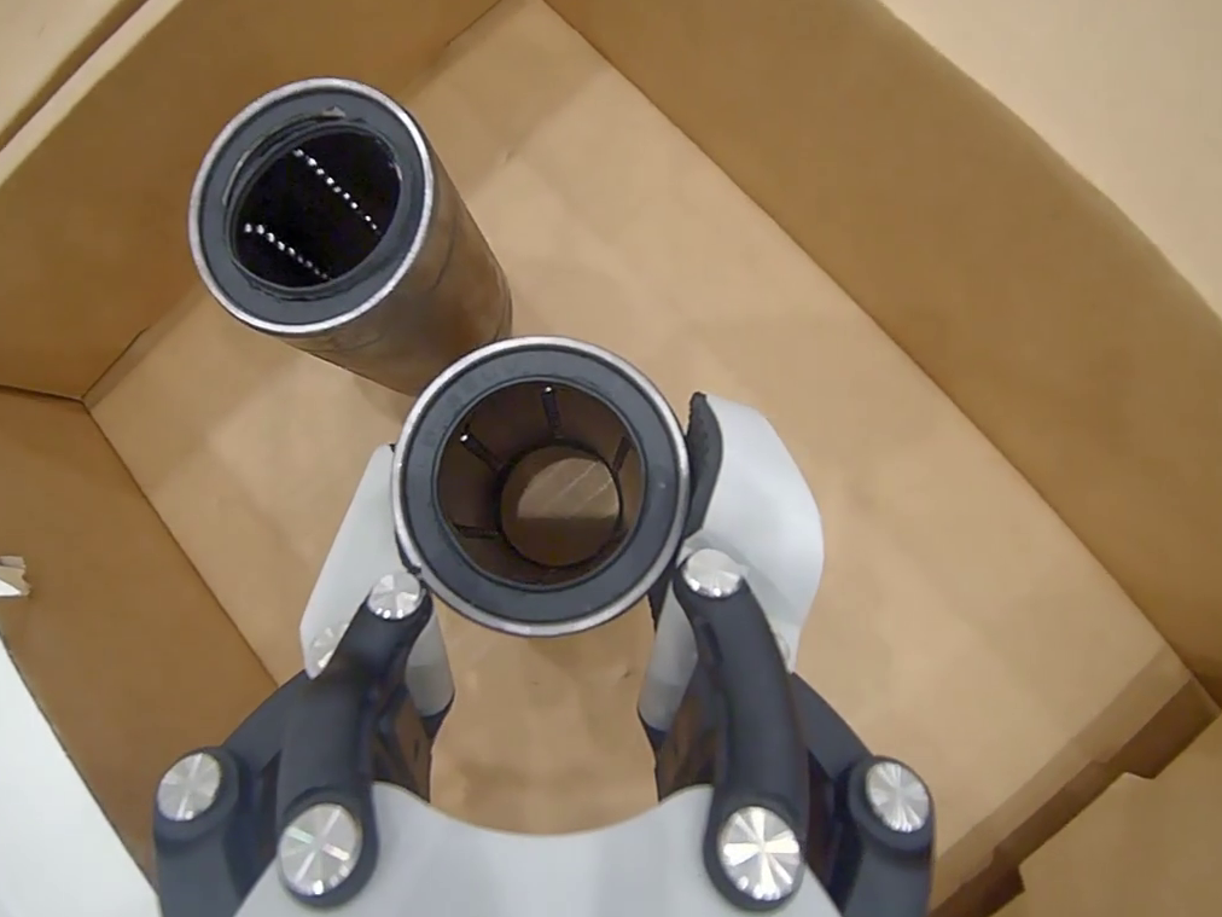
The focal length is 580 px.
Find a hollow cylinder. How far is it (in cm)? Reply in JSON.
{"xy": [330, 230], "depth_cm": 13.4}
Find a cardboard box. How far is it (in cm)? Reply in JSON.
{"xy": [926, 155], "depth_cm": 11.9}
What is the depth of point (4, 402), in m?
0.162
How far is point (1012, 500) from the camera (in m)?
0.155
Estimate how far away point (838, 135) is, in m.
0.133
